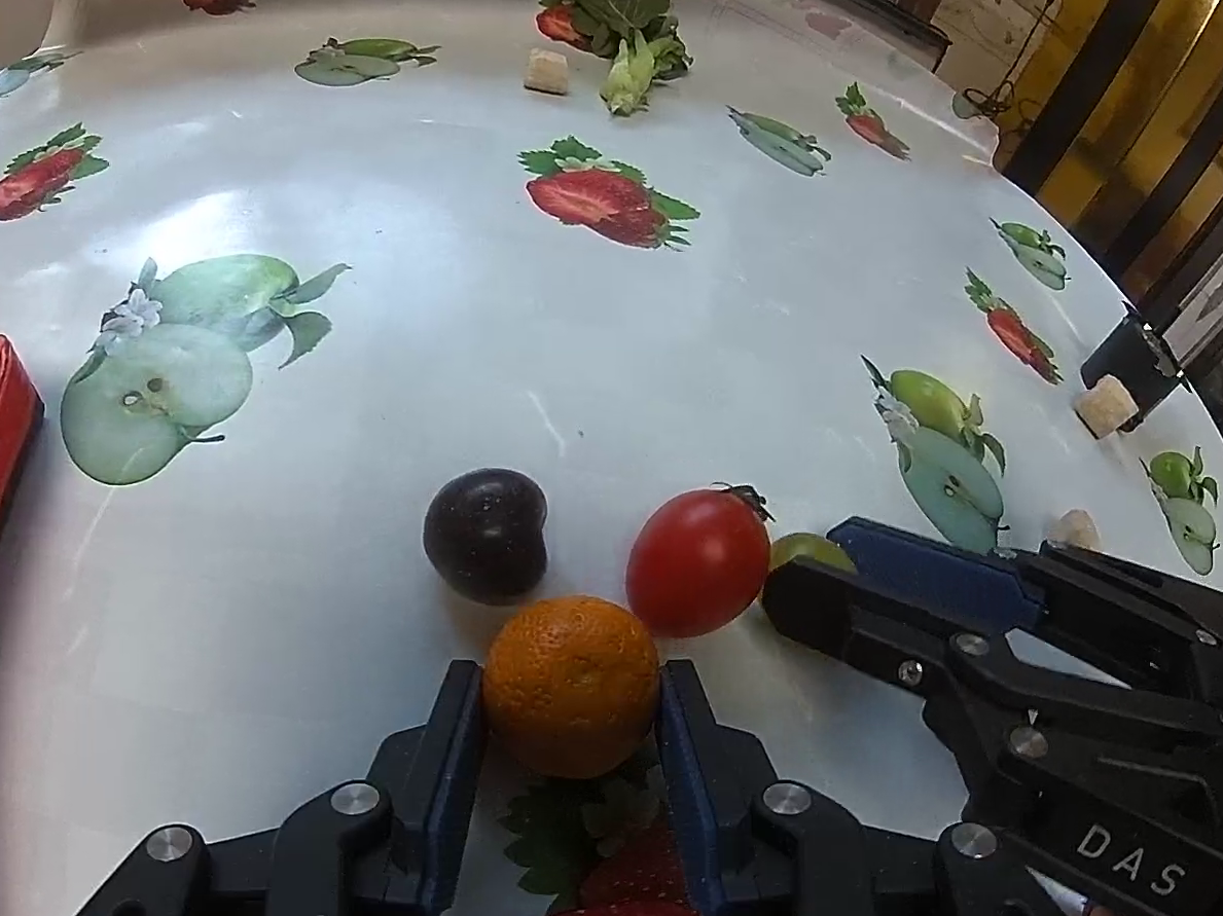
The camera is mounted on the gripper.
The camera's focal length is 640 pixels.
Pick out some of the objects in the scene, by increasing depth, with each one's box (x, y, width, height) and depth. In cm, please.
- red cherry tomato: [625, 486, 145, 152], 12.6 cm
- beige wooden block: [524, 49, 45, 47], 28.5 cm
- green leafy vegetable: [600, 31, 56, 84], 29.2 cm

